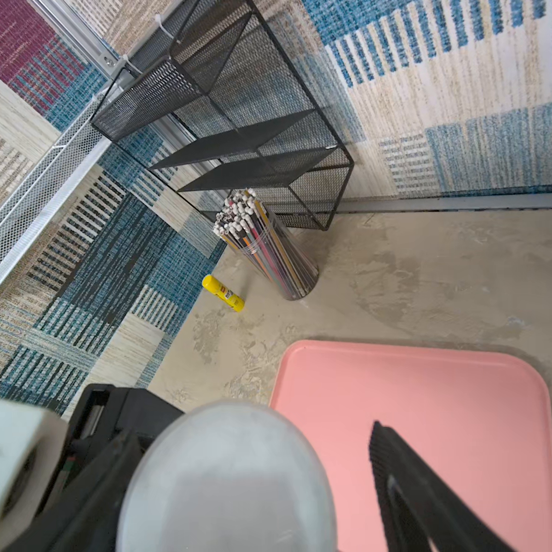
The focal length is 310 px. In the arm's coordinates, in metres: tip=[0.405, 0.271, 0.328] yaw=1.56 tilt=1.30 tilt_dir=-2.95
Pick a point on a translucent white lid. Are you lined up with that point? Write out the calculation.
Translucent white lid: at (226, 479)
Going straight down, the gripper lands at: (258, 450)
Error right in the image ≈ -0.002 m
Error up in the image ≈ -0.010 m
Image right, in the arm's axes = (cos(yaw), sin(yaw)) = (cos(1.56), sin(1.56)) = (0.011, 1.000)
Image up, in the arm's axes = (-sin(yaw), cos(yaw)) = (-1.000, 0.011)
Move = error right · image right + error up · image up = -0.002 · (0.011, 1.000) + (-0.010) · (-1.000, 0.011) = (0.010, -0.002) m
Target = tip + move = (0.405, 0.271) + (0.010, -0.002) = (0.415, 0.269) m
Length of the move = √(0.010² + (-0.002)²) = 0.010 m
Lined up (within 0.02 m)? 0.010 < 0.02, so yes
